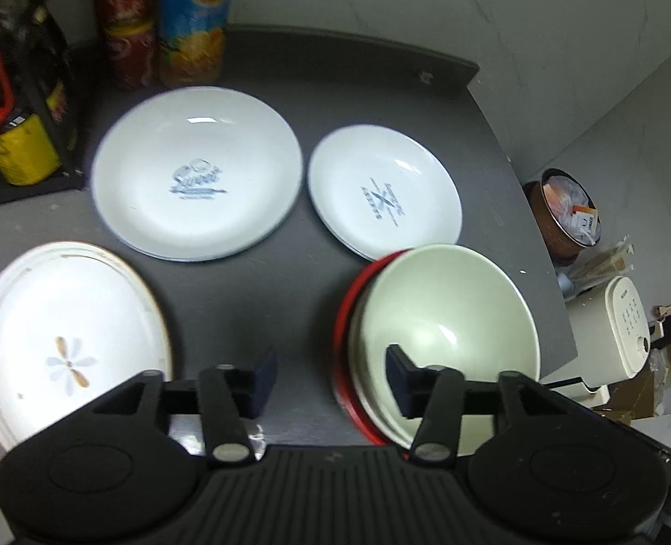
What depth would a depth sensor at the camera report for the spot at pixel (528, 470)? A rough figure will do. 5 cm.
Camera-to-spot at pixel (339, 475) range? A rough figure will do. 5 cm.
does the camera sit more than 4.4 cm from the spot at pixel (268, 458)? Yep.
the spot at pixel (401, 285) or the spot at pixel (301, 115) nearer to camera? The spot at pixel (401, 285).
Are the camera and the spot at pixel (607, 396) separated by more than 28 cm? Yep.
